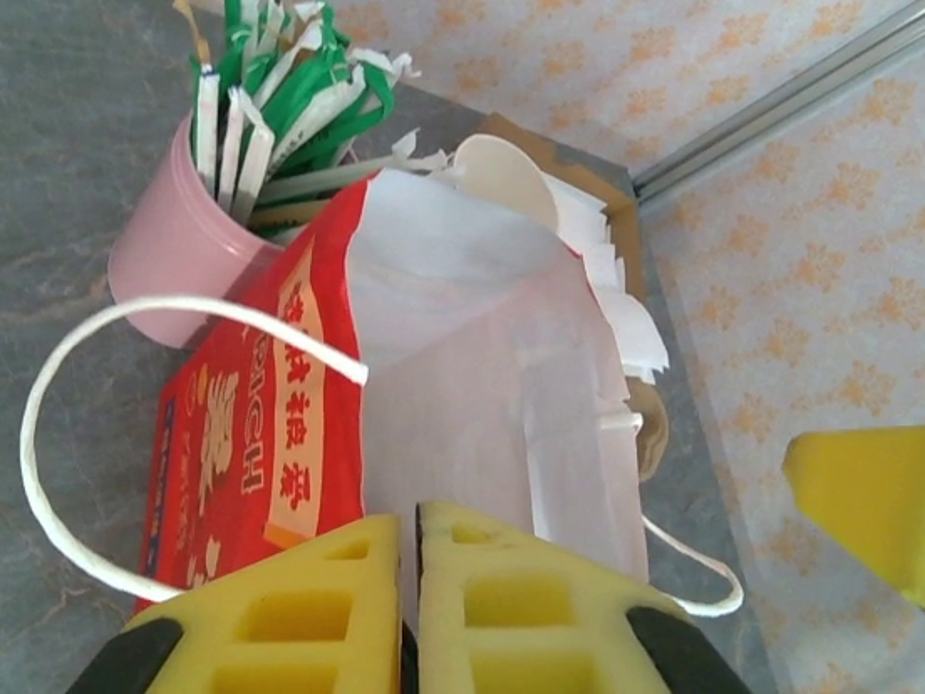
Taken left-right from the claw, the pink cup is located 5.0 inches to the left.
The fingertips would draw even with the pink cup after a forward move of 9.9 inches.
